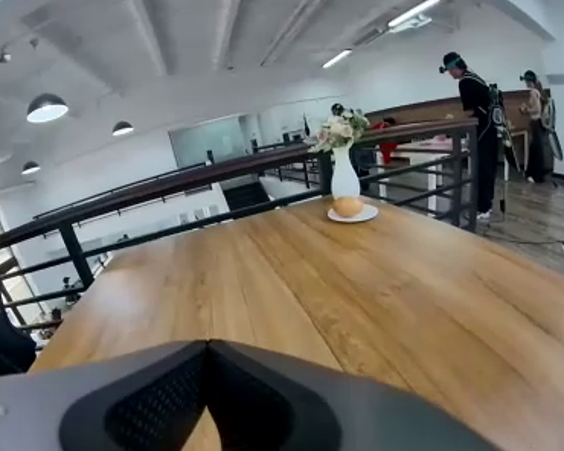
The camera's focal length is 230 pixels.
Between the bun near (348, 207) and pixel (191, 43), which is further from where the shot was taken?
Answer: pixel (191, 43)
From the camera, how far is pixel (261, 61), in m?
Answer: 5.861
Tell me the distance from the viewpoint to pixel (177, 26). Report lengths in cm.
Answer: 322.9
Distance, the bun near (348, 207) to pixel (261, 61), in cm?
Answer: 693.7
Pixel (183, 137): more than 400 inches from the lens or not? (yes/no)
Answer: no
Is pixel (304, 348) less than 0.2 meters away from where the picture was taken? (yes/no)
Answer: no
